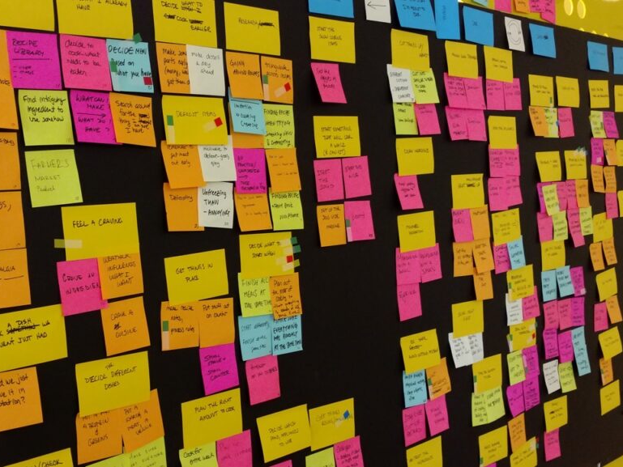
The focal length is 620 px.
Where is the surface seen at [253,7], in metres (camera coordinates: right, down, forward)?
(-0.10, -0.39, 1.06)

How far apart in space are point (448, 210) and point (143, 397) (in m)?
0.73

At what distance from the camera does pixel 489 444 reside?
1423mm

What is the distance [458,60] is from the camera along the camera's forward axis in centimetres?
133

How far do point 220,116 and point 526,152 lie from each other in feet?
2.64

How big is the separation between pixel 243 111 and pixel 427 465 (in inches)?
33.0

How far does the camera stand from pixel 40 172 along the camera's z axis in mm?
872

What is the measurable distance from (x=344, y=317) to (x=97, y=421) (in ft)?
1.54

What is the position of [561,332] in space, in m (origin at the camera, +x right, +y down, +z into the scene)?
(0.65, 0.26, 1.58)

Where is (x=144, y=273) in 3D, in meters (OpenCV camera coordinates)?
(-0.26, 0.06, 0.97)

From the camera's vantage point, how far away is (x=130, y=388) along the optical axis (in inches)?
37.6

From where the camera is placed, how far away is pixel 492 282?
1411 millimetres

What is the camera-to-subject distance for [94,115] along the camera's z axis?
912mm

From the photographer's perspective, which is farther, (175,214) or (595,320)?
(595,320)

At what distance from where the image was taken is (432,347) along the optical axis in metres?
1.31

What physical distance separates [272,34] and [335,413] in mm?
710

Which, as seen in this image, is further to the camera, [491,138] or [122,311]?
[491,138]

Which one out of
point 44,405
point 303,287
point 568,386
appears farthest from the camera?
point 568,386

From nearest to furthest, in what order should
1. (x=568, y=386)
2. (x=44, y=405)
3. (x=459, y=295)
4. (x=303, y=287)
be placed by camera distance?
(x=44, y=405)
(x=303, y=287)
(x=459, y=295)
(x=568, y=386)

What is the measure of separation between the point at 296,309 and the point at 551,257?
0.76m

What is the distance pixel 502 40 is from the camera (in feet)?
4.66

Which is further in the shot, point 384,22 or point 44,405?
point 384,22

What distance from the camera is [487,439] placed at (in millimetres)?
1418
